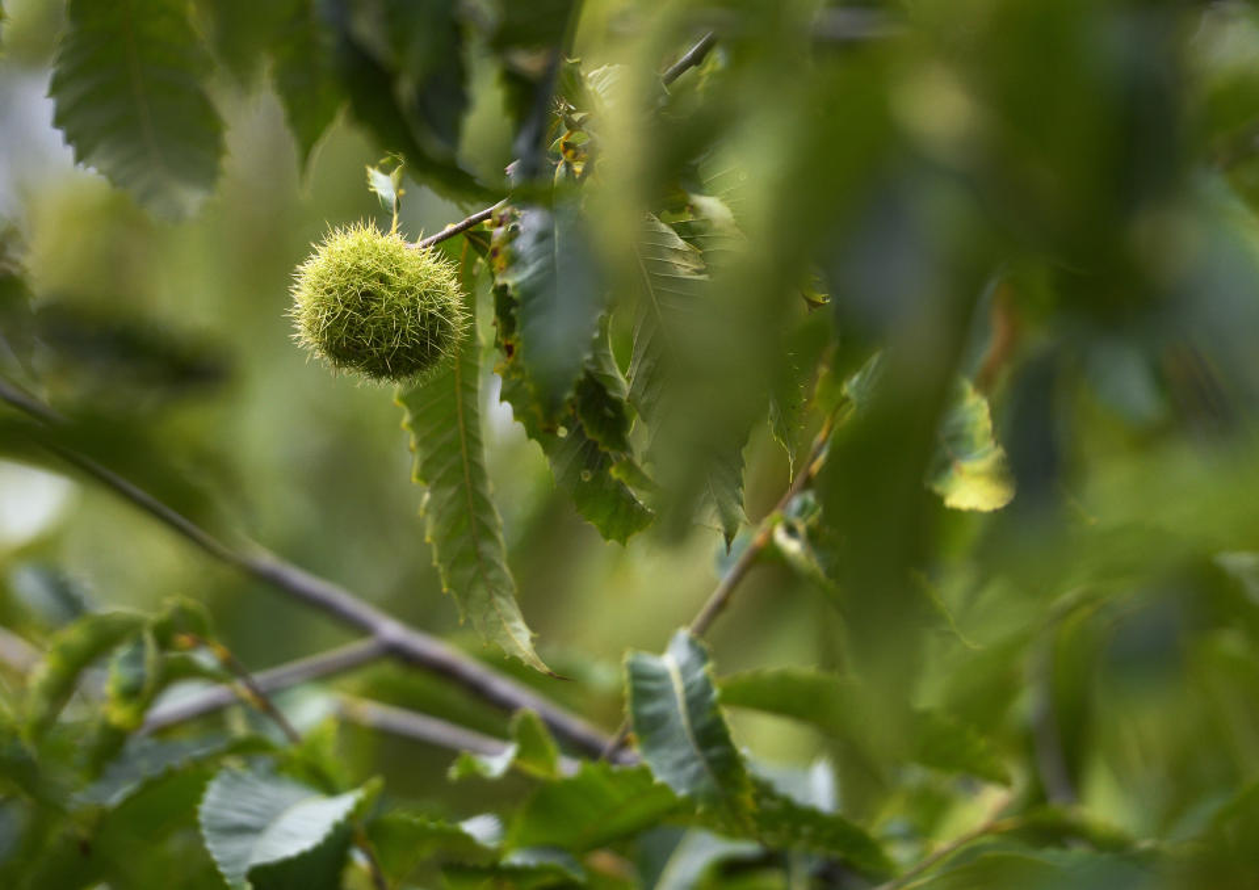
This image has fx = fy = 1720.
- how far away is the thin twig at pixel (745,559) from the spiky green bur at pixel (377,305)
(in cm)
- 17.8 centimeters
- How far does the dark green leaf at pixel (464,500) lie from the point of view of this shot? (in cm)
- 55.3 centimeters
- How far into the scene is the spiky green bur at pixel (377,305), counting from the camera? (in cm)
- 54.5 centimeters
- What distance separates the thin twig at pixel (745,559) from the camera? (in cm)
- 64.0 centimeters
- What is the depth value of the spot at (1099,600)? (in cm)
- 68.9 centimeters
